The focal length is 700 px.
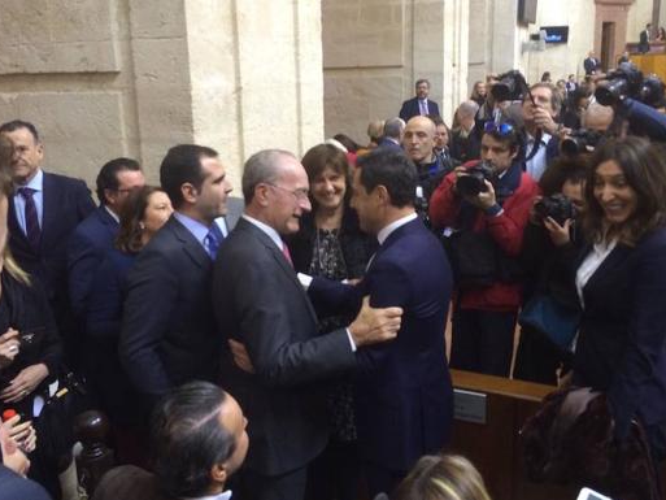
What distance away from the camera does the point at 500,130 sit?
363cm

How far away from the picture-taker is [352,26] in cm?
899

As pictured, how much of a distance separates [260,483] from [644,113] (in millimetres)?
2462

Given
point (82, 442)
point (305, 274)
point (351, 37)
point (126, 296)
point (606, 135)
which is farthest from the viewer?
point (351, 37)

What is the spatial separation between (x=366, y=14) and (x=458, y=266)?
20.9 feet

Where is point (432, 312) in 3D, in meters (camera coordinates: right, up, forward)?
(0.35, -0.22, 2.45)

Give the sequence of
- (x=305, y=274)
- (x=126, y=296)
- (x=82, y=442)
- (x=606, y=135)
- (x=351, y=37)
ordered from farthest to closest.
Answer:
(x=351, y=37) > (x=606, y=135) > (x=305, y=274) > (x=126, y=296) > (x=82, y=442)

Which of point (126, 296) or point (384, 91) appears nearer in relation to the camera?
point (126, 296)

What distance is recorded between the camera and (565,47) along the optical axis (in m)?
21.4

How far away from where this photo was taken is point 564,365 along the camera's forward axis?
336 centimetres

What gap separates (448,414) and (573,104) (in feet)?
21.7

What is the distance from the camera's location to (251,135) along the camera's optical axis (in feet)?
14.4

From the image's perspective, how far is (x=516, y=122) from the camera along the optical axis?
412 centimetres

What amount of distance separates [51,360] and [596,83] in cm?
299

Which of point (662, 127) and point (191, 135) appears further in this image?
point (191, 135)

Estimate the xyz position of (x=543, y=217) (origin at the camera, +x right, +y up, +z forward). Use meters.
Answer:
(0.97, 0.15, 3.24)

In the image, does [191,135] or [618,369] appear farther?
[191,135]

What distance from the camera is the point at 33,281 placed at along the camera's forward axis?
287 centimetres

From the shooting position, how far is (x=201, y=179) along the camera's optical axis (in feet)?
8.84

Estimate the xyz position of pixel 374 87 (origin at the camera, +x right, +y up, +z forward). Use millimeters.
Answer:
(549, 2146, 9217)

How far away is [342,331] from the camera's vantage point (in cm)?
234

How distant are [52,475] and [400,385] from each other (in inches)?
59.2

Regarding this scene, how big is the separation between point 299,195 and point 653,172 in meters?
1.29
